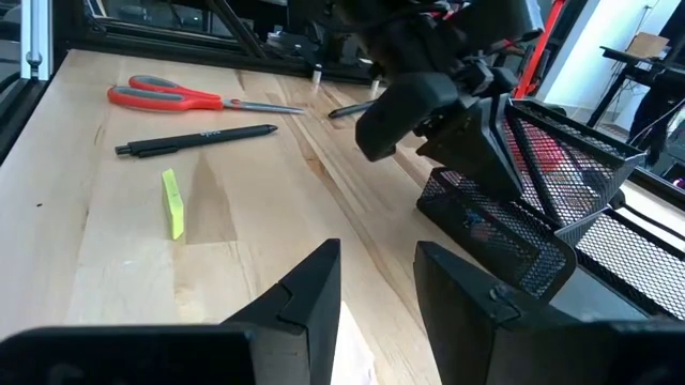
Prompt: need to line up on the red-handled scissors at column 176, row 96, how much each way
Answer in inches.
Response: 7 inches to the left, 1 inch up

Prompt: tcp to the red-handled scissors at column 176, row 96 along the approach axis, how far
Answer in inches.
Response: 10 inches

